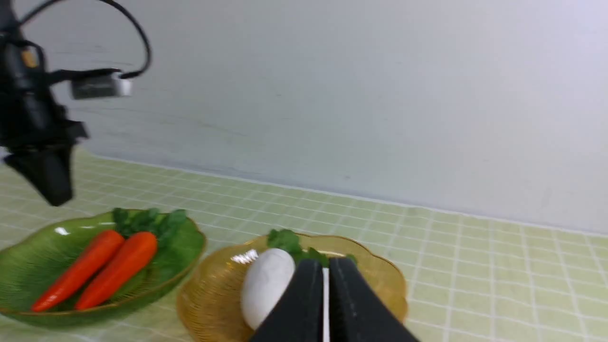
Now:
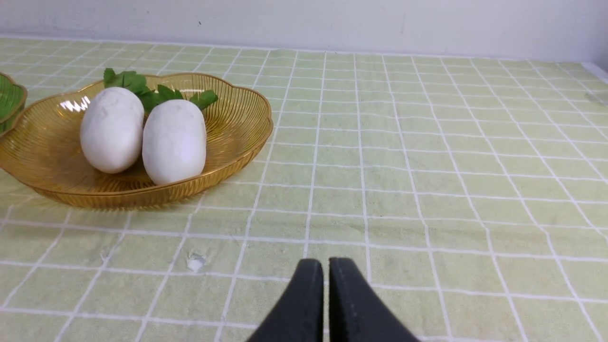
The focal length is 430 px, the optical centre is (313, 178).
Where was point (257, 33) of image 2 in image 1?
[395, 190]
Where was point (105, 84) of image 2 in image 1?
[267, 241]
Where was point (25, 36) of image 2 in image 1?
[207, 173]
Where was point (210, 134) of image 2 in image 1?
hidden
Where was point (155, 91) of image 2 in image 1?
[304, 250]
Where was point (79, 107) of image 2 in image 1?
[243, 259]
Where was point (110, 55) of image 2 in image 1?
[269, 199]
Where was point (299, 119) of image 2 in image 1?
[430, 293]
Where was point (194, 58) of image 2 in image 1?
[337, 209]
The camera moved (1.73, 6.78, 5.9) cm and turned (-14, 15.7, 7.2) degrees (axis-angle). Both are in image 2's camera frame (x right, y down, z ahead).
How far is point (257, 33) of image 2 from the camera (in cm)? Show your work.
In image 1: (395, 190)
Lens distortion: small
Corrected for the turn = (395, 190) rotated by (14, -15.7, -7.2) degrees = (270, 81)
Disparity in y = 81 - 33 = 48 px
Pixels from centre = 81 - 178 = -97 px
Depth = (focal length × move down - pixels from centre × move ahead) / disparity = (430 × 6.78 - (-97) × 5.9) / 48 = (2915.4 - (-572.3)) / 48 = 3487.7 / 48 = 72.7 cm
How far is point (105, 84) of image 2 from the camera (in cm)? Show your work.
In image 1: (267, 241)
Lens distortion: small
Corrected for the turn = (267, 241) rotated by (14, -15.7, -7.2) degrees = (144, 149)
Disparity in y = 149 - 84 = 65 px
Pixels from centre = 149 - 178 = -29 px
Depth = (focal length × move down - pixels from centre × move ahead) / disparity = (430 × 6.78 - (-29) × 5.9) / 65 = (2915.4 - (-171.1)) / 65 = 3086.5 / 65 = 47.5 cm
